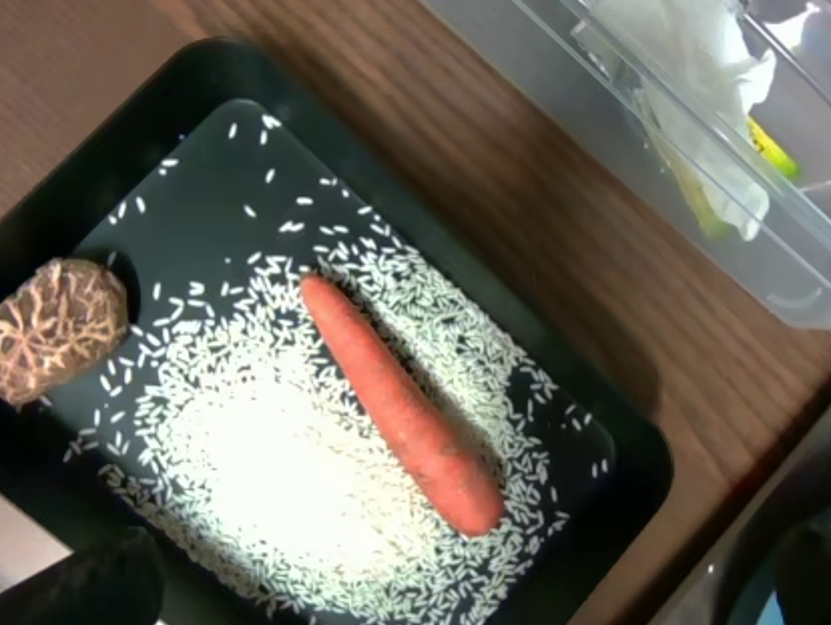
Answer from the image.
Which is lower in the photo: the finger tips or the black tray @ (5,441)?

The finger tips are lower in the photo.

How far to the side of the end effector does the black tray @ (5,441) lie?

The lateral move that lines the hand up with the black tray is 189 millimetres left.

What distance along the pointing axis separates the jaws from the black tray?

The forward offset of the black tray from the gripper's fingertips along the approach axis is 145 millimetres.

